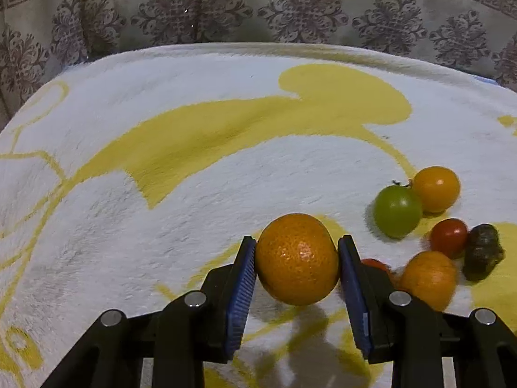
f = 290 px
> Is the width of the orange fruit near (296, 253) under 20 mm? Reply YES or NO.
NO.
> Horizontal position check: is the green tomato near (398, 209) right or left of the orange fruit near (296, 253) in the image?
right
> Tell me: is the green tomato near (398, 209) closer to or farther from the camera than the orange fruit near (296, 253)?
farther
